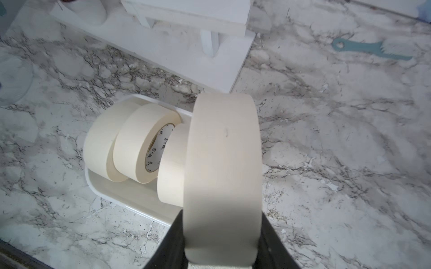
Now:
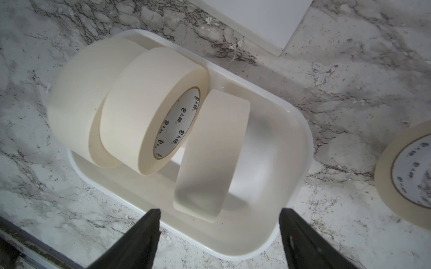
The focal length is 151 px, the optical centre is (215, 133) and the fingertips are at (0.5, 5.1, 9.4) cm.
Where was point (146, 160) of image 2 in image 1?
[141, 172]
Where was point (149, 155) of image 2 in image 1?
[143, 169]
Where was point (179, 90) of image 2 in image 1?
[159, 126]
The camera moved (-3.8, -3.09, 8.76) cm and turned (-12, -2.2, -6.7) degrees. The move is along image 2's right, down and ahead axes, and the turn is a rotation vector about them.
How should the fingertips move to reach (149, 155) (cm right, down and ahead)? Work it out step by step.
In image 1: (143, 169)
Lens distortion: small, but non-square pixels can throw off triangulation
Estimated depth ≈ 12.6 cm
Right of the camera = (x − centre x) × depth ÷ focal length = (149 − 215) × 12.6 ÷ 151 = -5.5 cm
Down from the camera = (y − centre y) × depth ÷ focal length = (155 − 133) × 12.6 ÷ 151 = 1.8 cm
From the fingertips = (right, down, depth) − fingertips = (-5.5, 1.8, 12.6) − (0.5, 5.1, 9.4) = (-6.0, -3.3, 3.2) cm
If I closed now, would that point be between the fingertips? no
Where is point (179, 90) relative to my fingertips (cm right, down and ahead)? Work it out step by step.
In image 1: (159, 126)
Lens distortion: small
Corrected for the turn = (159, 126) rotated by (12, 2.2, 6.7) degrees = (167, 87)
Disparity in x = 167 − 179 = -12 px
Pixels from centre = 167 − 215 = -48 px
Depth = (focal length × move right − pixels from centre × move ahead) ÷ disparity = (151 × (-3.8) − (-48) × 8.76) ÷ (-12) = (-573.8 − (-420.48)) ÷ (-12) = -153.32 ÷ (-12) = 12.8 cm
Right of the camera ≈ -3.1 cm
Down from the camera ≈ -3.4 cm
From the fingertips = (right, down, depth) − fingertips = (-3.1, -3.4, 12.8) − (0.5, 5.1, 9.4) = (-3.6, -8.5, 3.4) cm
If I closed now, would that point be between the fingertips? no
